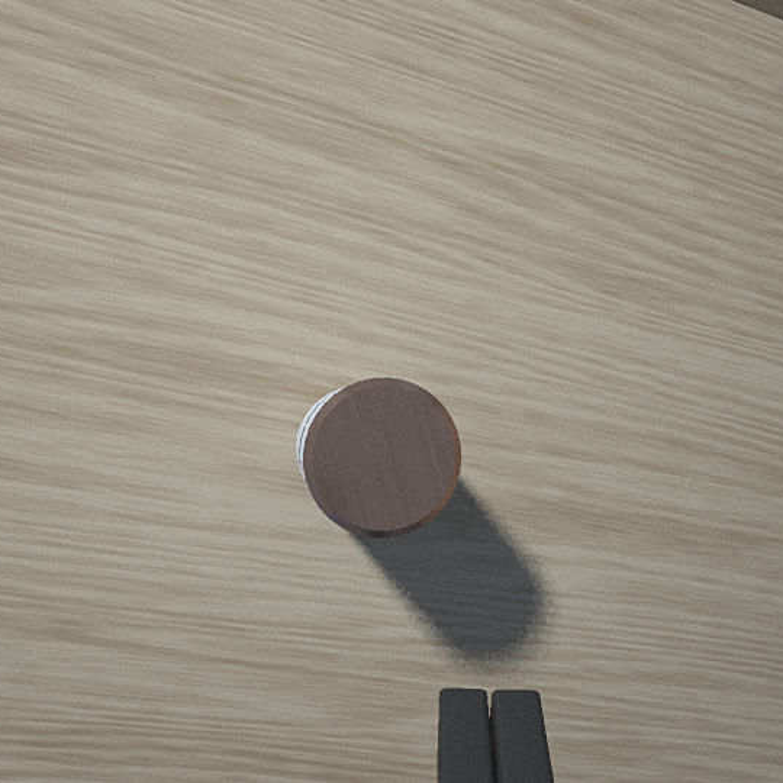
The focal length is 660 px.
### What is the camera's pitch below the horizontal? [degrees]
80 degrees

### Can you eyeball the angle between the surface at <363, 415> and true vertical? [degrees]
90 degrees

